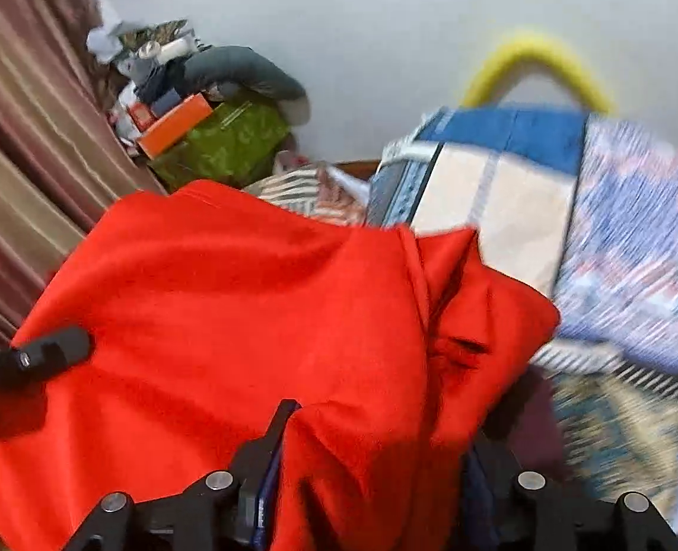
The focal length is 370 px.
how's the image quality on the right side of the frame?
blurry, looks like motion blur
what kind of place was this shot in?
A cluttered indoor room with a pale wall, a striped curtain and piles of fabric.
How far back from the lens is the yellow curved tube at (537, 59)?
33.2 inches
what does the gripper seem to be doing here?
It seems to be handling a piece of red fabric, maybe folding or moving it.
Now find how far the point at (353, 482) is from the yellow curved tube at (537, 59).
47.2 inches
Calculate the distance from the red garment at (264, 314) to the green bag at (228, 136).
51.0 inches
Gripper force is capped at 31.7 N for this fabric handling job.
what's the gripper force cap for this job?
The gripper force is capped at 31.7 N.
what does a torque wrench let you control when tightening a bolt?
the tightening torque applied
